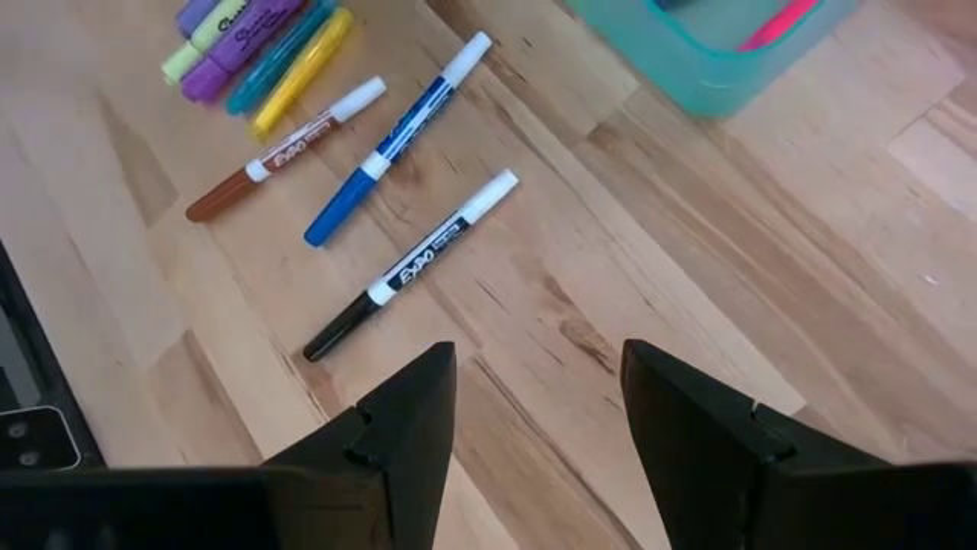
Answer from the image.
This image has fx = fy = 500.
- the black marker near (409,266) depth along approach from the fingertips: 0.13 m
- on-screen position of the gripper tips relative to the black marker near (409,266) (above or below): below
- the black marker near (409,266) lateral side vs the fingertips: left
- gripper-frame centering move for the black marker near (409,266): 0.05 m to the left, 0.02 m down
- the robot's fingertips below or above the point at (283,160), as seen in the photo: below
